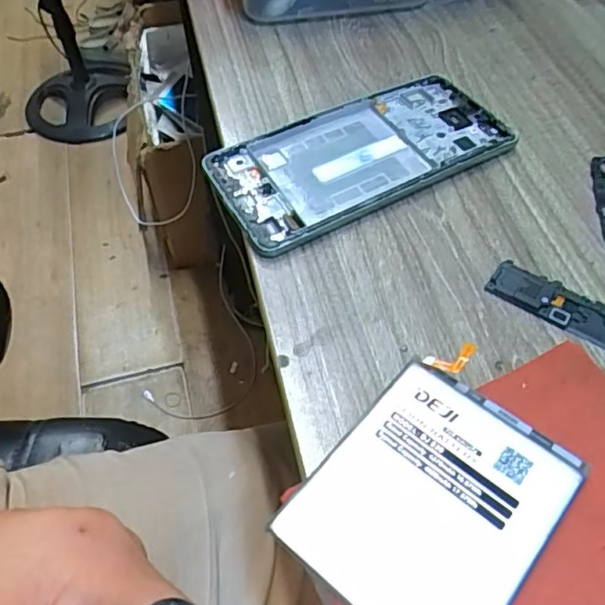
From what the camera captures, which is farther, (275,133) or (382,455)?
(275,133)

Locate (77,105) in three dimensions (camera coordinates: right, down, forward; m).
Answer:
(-0.580, -0.509, 1.506)

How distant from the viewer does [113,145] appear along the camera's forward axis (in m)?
1.391

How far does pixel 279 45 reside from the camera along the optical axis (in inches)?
14.55

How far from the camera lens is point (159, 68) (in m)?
1.115

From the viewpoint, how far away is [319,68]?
35.9cm

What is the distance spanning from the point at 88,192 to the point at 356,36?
1108 mm

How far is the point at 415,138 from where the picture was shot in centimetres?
31.4

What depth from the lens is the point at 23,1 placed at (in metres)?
1.663

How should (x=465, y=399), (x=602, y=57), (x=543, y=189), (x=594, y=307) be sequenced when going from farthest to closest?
(x=602, y=57) → (x=543, y=189) → (x=594, y=307) → (x=465, y=399)

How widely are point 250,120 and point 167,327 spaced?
0.856 meters

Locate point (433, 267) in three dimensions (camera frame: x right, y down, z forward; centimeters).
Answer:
(6.1, -1.6, 27.1)

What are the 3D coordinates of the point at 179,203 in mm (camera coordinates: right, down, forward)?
(-219, -176, 1039)

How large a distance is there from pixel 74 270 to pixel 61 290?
5.0 centimetres

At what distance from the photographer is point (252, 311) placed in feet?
3.637

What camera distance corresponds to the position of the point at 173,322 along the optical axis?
1136 mm

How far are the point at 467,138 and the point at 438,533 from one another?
8.67 inches

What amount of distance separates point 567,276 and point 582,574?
5.66 inches

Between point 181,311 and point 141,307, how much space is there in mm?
79

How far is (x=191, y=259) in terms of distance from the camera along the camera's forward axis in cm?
114.3

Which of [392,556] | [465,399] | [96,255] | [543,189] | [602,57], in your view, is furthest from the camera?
[96,255]

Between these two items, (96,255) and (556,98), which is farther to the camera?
(96,255)

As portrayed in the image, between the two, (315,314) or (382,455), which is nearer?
(382,455)
